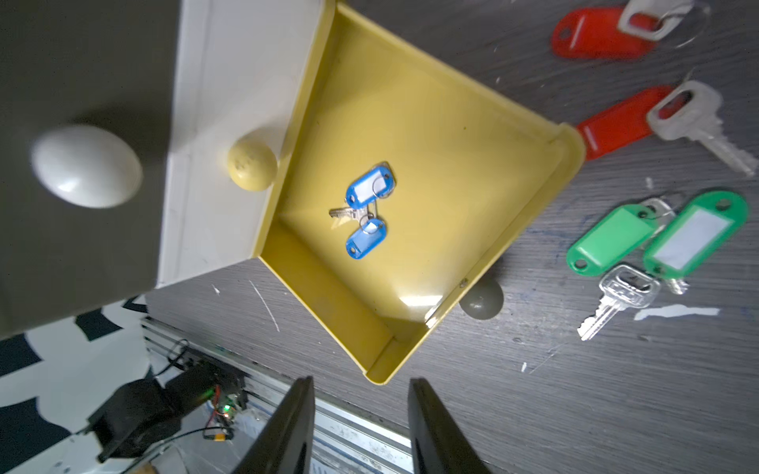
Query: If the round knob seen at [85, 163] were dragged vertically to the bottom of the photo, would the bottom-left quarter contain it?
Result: Yes
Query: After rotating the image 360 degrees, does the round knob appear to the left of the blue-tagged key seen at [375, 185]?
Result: Yes
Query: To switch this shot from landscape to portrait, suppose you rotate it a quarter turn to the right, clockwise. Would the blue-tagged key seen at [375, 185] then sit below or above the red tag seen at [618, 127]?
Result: Above
